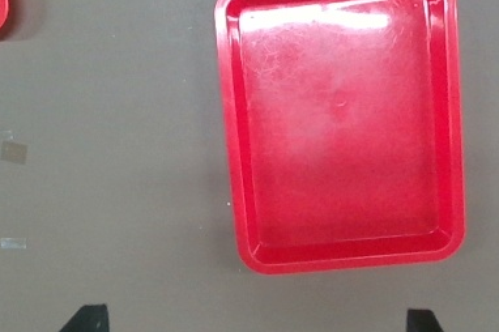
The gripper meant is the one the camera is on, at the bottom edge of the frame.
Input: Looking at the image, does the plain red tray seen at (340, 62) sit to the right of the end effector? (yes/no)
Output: Yes
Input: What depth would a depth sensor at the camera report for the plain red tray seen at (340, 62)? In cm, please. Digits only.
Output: 58.2
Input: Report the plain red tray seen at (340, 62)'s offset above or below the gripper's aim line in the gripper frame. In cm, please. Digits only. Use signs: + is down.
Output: -9.5
